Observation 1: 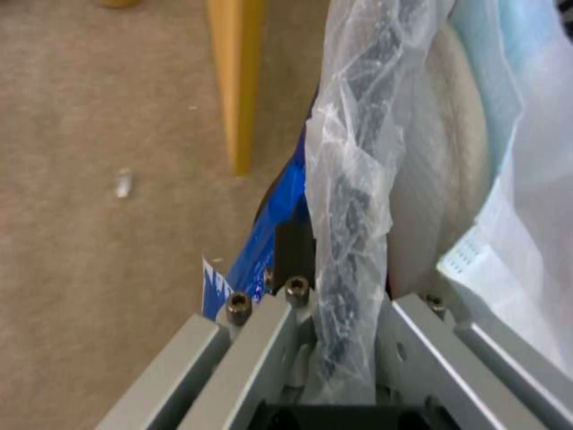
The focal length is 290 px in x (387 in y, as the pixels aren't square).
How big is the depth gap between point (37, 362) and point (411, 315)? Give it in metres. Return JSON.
{"result_m": 0.264}
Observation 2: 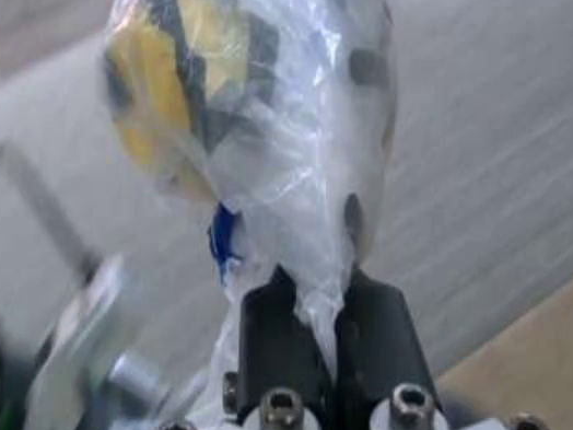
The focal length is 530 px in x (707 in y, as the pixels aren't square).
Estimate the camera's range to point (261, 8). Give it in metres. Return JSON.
{"result_m": 0.119}
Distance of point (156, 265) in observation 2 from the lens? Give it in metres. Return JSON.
{"result_m": 1.062}
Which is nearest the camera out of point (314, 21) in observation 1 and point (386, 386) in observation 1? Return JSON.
{"result": "point (386, 386) in observation 1"}
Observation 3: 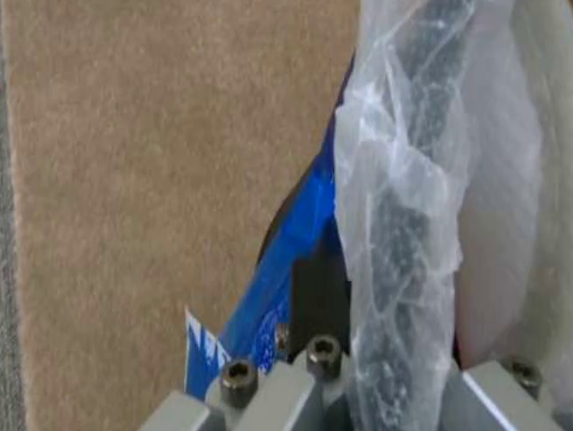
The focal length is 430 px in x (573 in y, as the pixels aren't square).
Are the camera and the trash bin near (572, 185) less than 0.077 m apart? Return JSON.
{"result": false}
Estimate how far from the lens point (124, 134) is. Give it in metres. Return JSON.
{"result_m": 0.501}
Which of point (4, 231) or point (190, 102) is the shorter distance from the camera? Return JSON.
{"result": "point (4, 231)"}
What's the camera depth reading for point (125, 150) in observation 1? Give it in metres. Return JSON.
{"result_m": 0.456}
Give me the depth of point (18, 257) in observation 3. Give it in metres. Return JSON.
{"result_m": 0.438}
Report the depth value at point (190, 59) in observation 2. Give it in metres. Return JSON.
{"result_m": 0.117}
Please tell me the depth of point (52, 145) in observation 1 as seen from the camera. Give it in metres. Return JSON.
{"result_m": 0.438}
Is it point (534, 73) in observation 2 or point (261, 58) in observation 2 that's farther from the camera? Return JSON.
{"result": "point (534, 73) in observation 2"}
